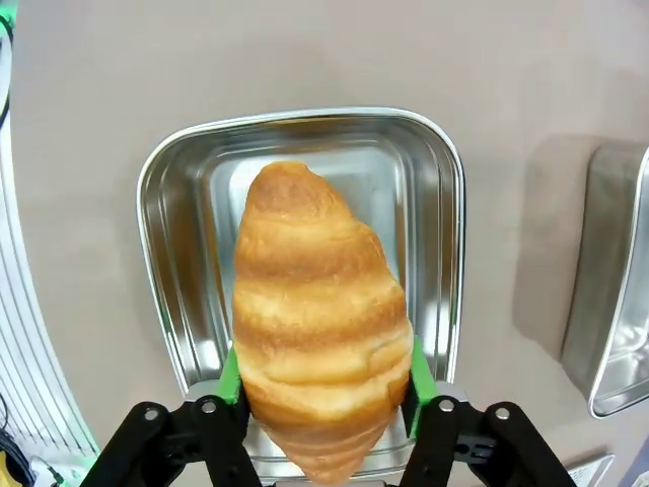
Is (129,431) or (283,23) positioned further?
(283,23)

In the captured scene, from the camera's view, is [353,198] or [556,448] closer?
[353,198]

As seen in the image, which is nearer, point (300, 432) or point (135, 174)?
point (300, 432)

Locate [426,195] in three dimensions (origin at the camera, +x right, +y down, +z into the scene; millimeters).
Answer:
(49, -26, 170)

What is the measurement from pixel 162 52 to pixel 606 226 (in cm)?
26.7

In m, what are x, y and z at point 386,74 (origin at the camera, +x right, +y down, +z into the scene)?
(0.032, -0.090, 0.171)

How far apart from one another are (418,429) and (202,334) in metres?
0.126

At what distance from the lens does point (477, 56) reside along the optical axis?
0.168 m

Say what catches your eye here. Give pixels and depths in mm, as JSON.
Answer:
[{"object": "croissant", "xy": [315, 316], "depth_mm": 101}]

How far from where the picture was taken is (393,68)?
17.0 cm

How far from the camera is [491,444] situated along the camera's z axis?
0.281 ft

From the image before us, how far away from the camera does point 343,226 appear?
0.105m

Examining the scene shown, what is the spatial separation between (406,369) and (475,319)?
0.119 meters

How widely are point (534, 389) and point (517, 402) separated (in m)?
0.017

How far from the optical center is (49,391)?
389 millimetres

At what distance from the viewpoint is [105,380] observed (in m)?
0.222

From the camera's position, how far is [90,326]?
0.209 metres

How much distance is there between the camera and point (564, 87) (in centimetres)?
17.1
